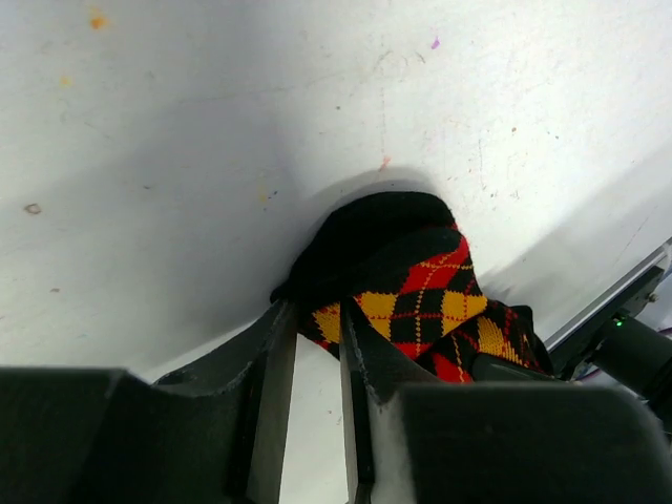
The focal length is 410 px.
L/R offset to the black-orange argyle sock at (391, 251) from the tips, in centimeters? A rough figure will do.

Roughly 3 centimeters to the right.

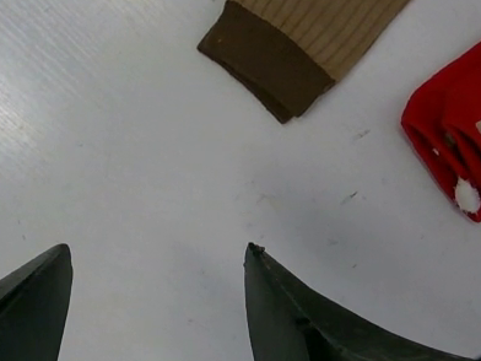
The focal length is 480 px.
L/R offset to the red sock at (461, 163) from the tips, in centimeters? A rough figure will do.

Roughly 16 centimeters to the right.

